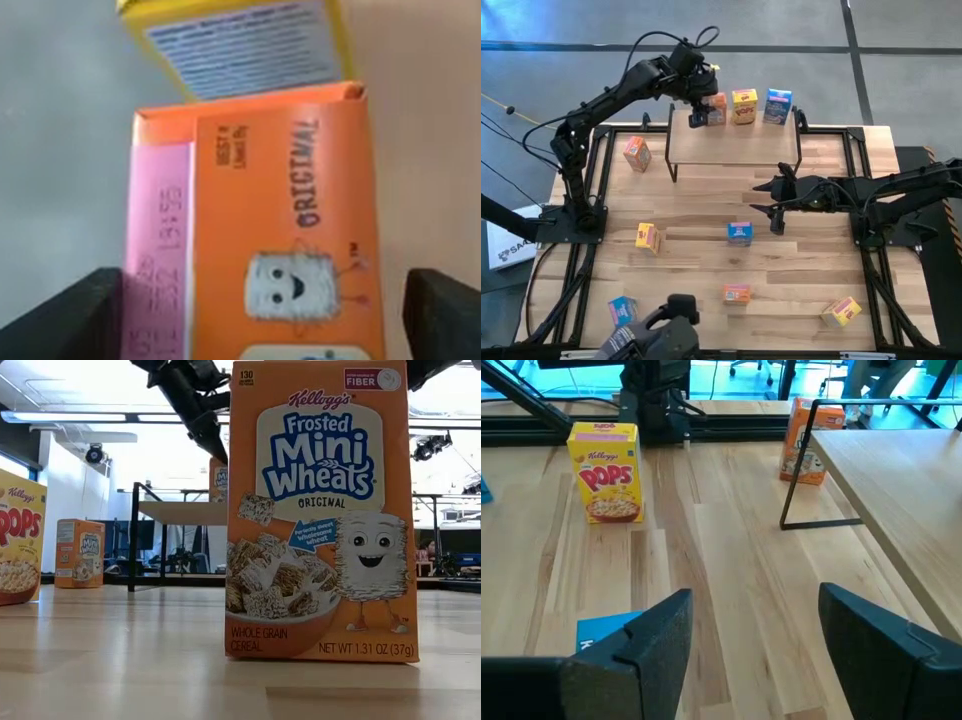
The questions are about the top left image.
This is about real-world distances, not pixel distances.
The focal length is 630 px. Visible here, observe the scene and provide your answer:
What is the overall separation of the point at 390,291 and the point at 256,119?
12.7 cm

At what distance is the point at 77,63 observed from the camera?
1514 millimetres

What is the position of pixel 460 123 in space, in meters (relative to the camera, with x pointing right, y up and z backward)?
(0.075, 0.019, -0.219)

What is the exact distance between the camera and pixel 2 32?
1.61 meters

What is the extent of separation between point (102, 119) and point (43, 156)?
6.51 inches

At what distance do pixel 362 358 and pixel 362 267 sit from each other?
0.49 inches

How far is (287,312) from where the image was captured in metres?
0.09

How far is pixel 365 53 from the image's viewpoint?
0.24m

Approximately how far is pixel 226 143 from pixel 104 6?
1.54m

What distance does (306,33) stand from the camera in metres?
0.13

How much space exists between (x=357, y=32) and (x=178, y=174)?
0.16 m

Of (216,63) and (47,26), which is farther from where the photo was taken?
(47,26)

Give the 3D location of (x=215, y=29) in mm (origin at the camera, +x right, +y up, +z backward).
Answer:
(-5, 30, -127)

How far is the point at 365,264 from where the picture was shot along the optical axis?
89 mm

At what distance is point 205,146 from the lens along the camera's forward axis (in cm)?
10.1

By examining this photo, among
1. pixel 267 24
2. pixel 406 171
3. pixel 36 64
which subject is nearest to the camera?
pixel 267 24

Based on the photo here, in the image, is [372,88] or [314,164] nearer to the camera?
[314,164]

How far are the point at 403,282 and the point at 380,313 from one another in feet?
0.41

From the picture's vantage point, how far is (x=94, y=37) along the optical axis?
152.1cm

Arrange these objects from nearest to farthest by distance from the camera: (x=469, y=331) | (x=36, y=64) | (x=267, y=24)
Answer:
(x=469, y=331)
(x=267, y=24)
(x=36, y=64)

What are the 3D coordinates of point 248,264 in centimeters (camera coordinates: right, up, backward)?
(0.1, -1.2, -9.3)

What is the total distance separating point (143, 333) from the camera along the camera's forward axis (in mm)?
95

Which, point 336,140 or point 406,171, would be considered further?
point 406,171
